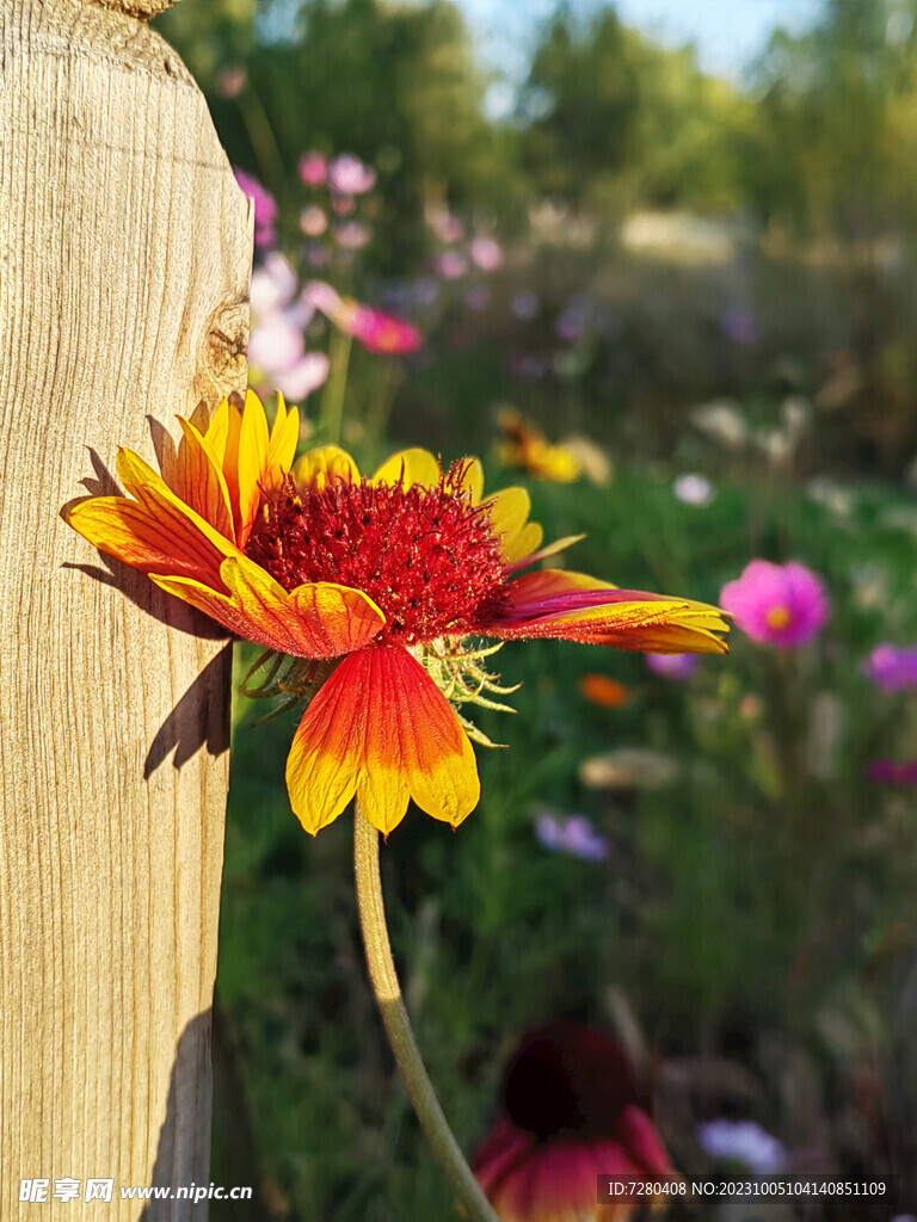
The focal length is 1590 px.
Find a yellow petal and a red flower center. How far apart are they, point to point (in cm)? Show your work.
Yellow petal: at (282, 612), depth ≈ 16.5 cm
Red flower center: at (388, 551), depth ≈ 18.0 cm
Gap in the image plane ≈ 1.2 cm
Depth gap = 18.0 - 16.5 = 1.5 cm
Total distance = √(gap in the image plane² + depth gap²) = √(1.2² + 1.5²) = 1.9 cm
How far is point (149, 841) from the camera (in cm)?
18.0
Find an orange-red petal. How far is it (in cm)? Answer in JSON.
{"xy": [607, 616], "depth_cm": 17.5}
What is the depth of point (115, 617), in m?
0.18
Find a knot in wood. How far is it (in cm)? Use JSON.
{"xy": [227, 344], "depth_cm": 18.6}
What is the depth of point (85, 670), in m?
0.17
